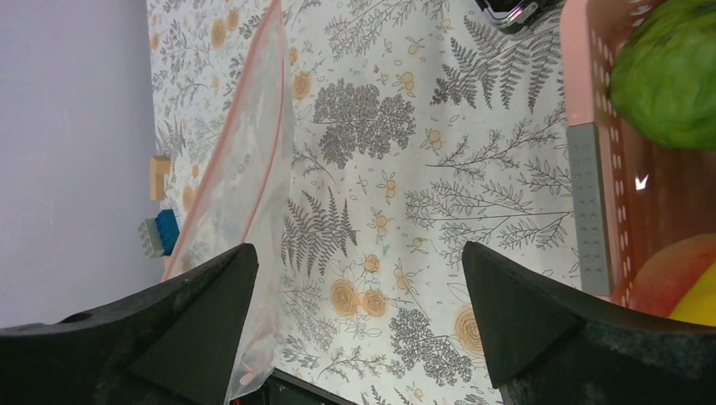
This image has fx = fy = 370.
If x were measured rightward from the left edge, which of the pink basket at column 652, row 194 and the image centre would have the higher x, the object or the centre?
the object
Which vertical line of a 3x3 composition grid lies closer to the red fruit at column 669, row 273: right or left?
right
